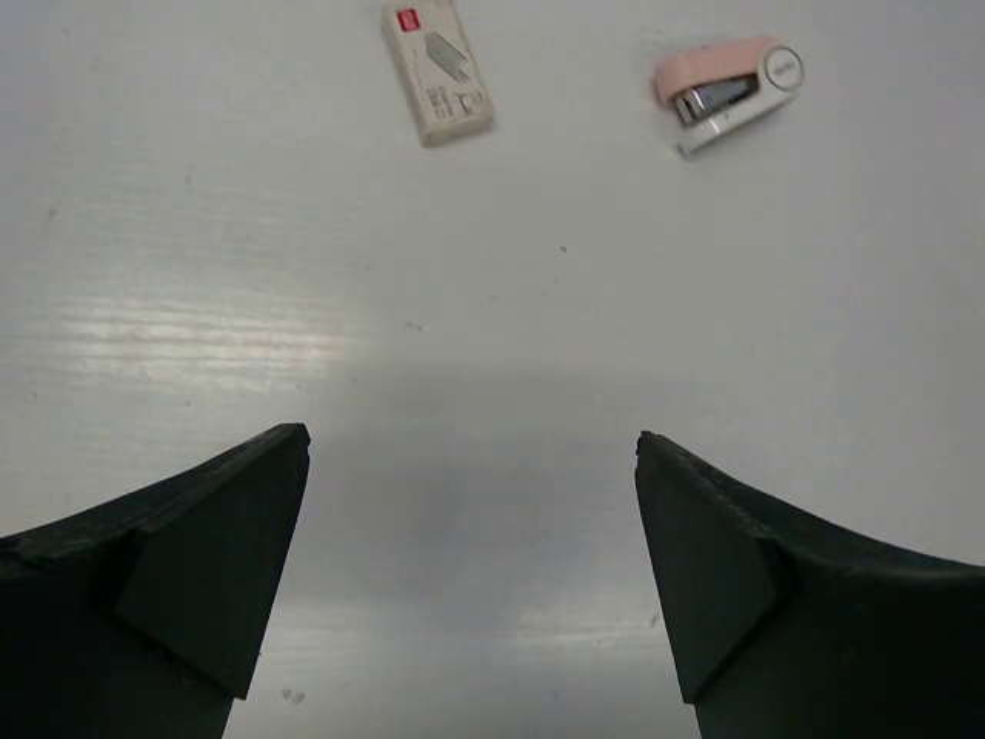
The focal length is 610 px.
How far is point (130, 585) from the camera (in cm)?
7.9
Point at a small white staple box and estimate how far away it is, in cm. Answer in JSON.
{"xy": [439, 70], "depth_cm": 24.8}
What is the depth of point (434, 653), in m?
0.258
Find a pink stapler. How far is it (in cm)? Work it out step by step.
Pixel: (731, 91)
Opposite edges: (675, 107), (790, 49)
Size in the image = sqrt((790 - 675)^2 + (107 - 49)^2) = 129 px
Real size ≈ 5.8 cm
Distance from the camera = focal length * real size / size in the image = 610 * 5.8 / 129 = 27.4 cm
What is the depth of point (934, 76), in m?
0.330
